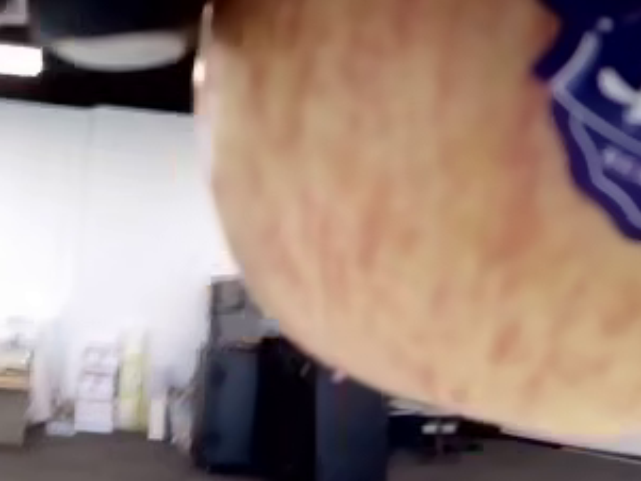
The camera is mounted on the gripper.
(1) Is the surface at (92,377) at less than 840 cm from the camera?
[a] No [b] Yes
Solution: b
